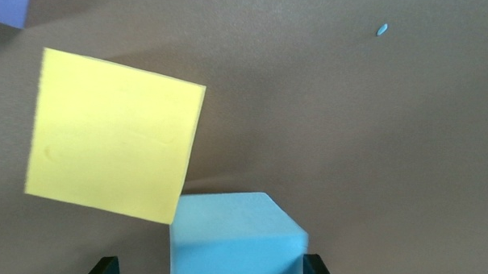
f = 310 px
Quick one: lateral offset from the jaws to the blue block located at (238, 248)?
right: 13 mm
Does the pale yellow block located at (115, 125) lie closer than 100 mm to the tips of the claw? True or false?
true
